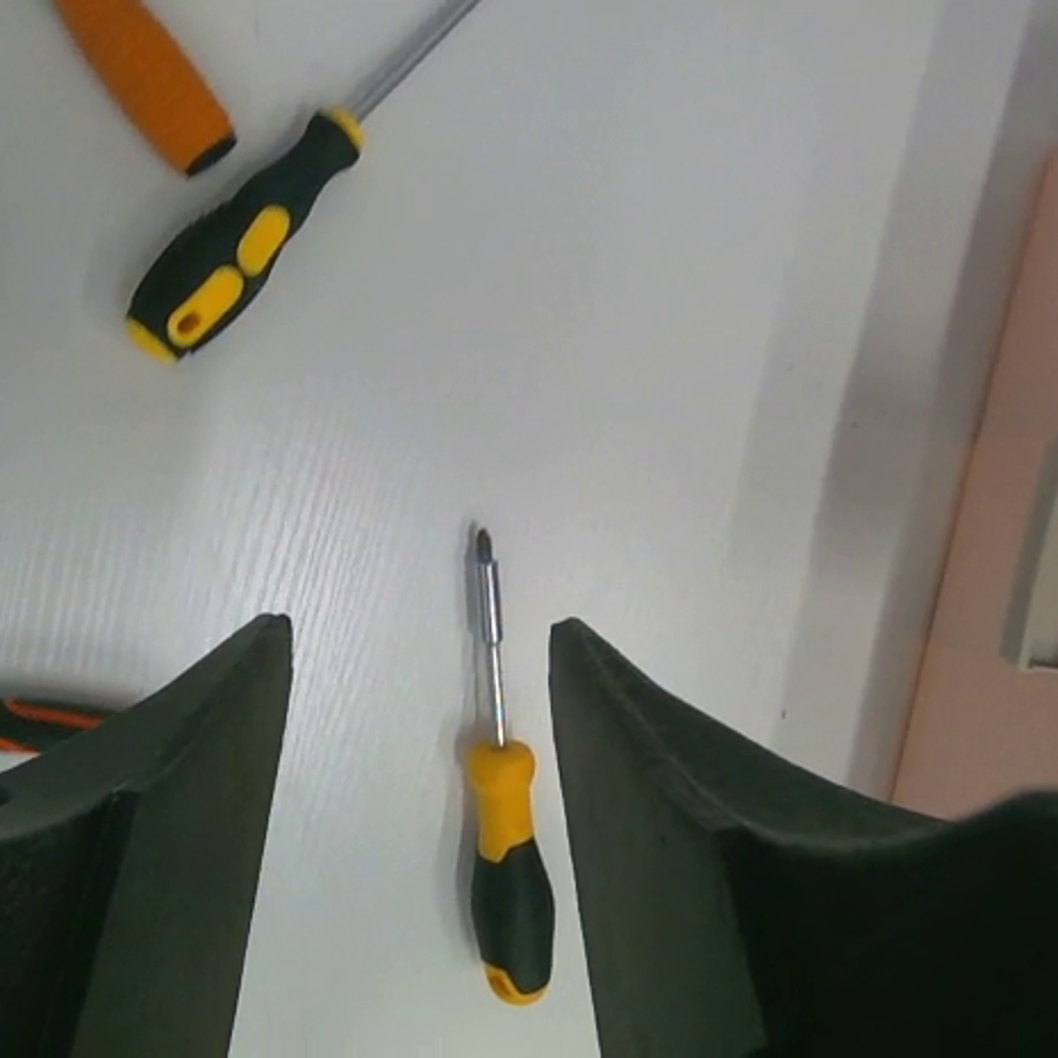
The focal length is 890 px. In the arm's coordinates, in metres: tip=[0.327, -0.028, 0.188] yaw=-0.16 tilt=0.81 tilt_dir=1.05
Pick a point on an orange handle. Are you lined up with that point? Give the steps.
Orange handle: at (139, 69)
Spot straight below the gripper: (250, 513)
Gap right in the image ≈ -0.034 m
Gap up in the image ≈ 0.139 m
Image right, in the arm's axes = (cos(yaw), sin(yaw)) = (cos(-0.16), sin(-0.16)) = (0.987, -0.159)
Image up, in the arm's axes = (-sin(yaw), cos(yaw)) = (0.159, 0.987)
Move = gap right · image right + gap up · image up = -0.034 · (0.987, -0.159) + 0.139 · (0.159, 0.987) = (-0.011, 0.143) m
Goal = tip + move = (0.327, -0.028) + (-0.011, 0.143) = (0.316, 0.115) m
Distance to move = √((-0.011)² + 0.143²) = 0.143 m
Lined up (within 0.02 m)? 0.143 ≥ 0.02, so no
